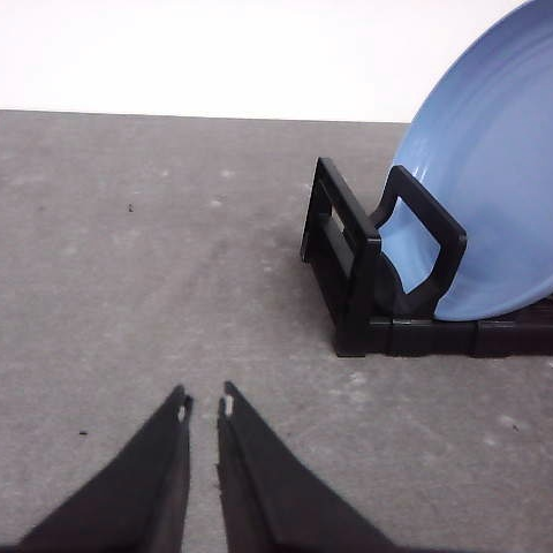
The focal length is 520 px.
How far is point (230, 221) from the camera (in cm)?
45.4
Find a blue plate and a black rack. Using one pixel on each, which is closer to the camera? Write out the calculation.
Blue plate: pixel (480, 143), depth ≈ 35.9 cm
Black rack: pixel (378, 319), depth ≈ 30.9 cm
Comparison: 30.9 < 35.9
Closer: black rack
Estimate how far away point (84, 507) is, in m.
0.076
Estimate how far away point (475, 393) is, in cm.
29.1
